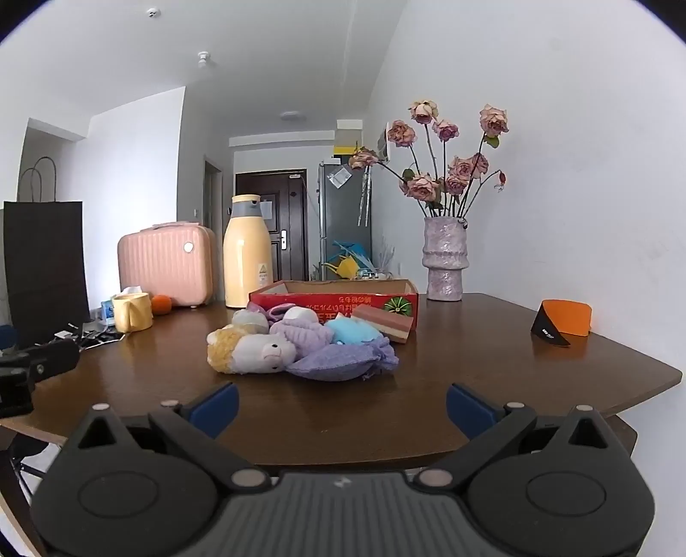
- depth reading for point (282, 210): 4.840 metres.
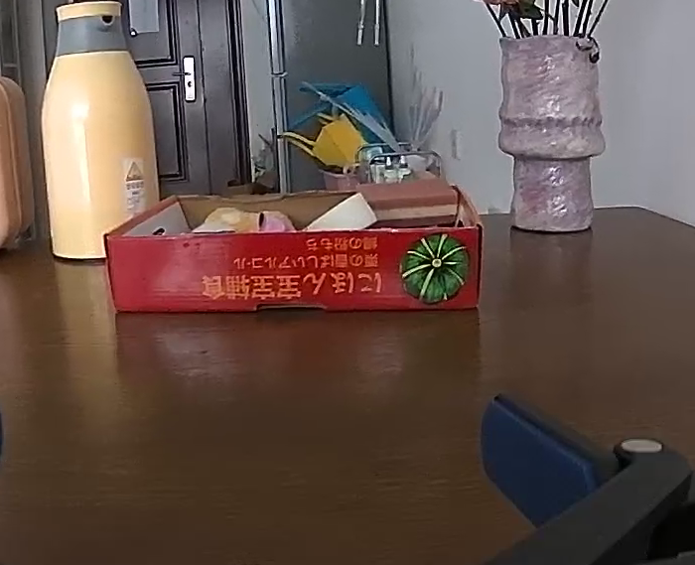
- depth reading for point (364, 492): 0.349 metres.
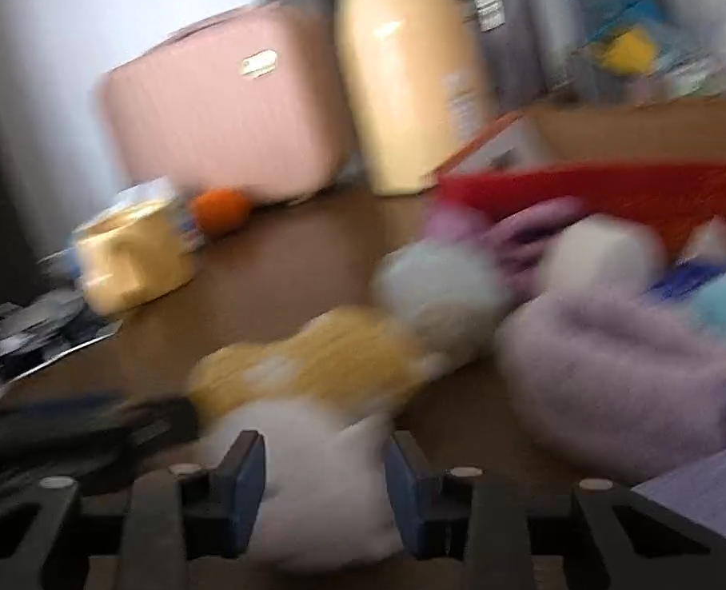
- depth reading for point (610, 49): 2.418 metres.
